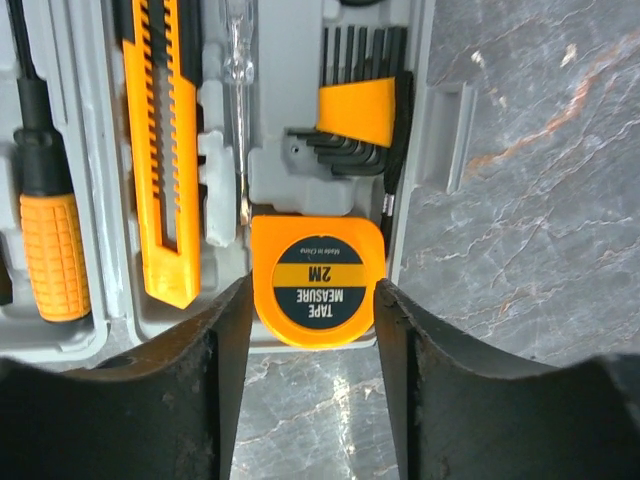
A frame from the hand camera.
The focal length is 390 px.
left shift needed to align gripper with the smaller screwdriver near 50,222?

Yes.

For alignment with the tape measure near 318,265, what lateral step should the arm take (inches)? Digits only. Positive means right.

0.1

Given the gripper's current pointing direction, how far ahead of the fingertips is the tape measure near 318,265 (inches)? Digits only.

0.7

